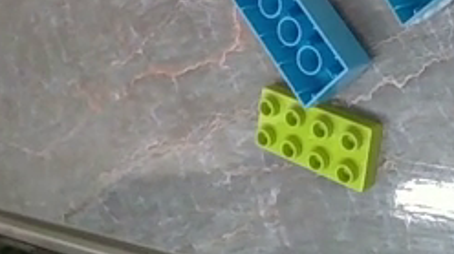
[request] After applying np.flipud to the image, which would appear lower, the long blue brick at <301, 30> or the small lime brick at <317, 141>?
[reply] the long blue brick
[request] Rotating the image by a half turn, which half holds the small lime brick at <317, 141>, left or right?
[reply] left
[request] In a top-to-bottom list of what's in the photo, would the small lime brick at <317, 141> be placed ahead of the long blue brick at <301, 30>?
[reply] no
